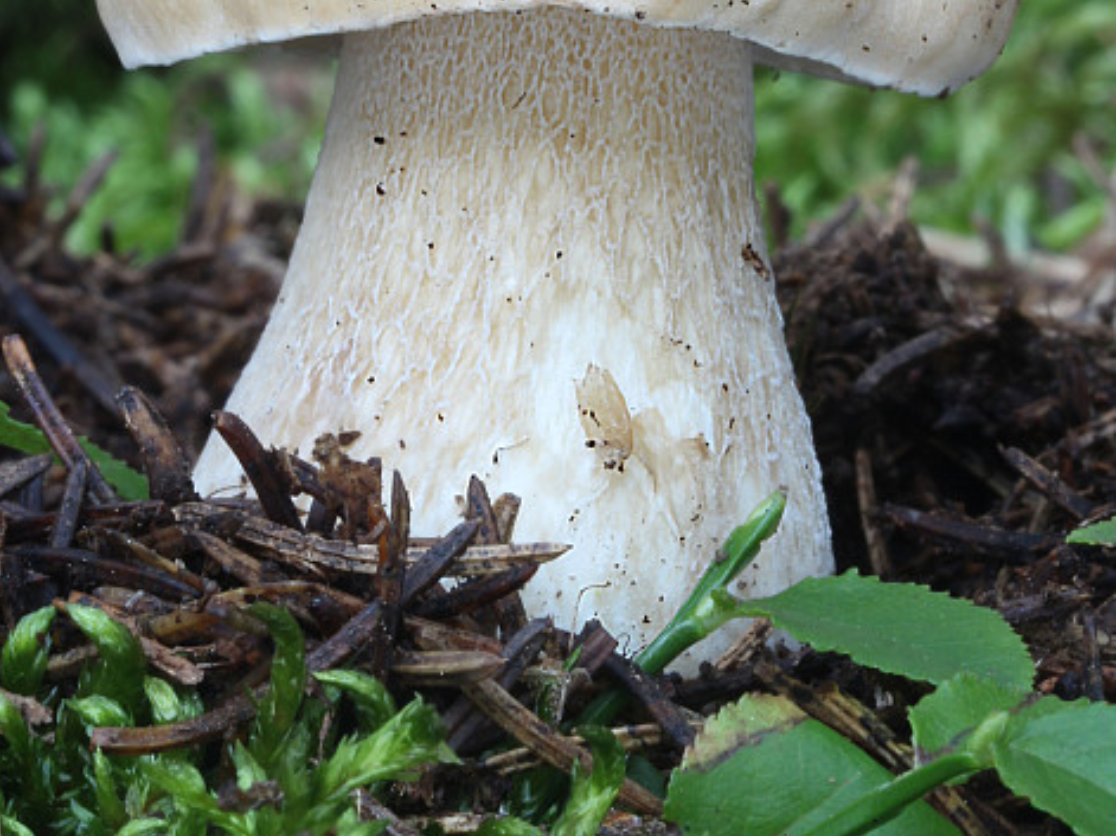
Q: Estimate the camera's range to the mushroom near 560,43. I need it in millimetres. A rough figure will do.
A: approximately 204 millimetres
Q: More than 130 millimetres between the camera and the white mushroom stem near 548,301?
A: yes
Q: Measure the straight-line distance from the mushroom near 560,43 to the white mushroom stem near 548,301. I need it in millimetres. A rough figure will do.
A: approximately 22 millimetres
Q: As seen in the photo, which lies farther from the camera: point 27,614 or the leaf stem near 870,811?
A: point 27,614
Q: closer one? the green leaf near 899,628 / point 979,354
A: the green leaf near 899,628
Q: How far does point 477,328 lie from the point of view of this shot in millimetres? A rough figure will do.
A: approximately 205 millimetres
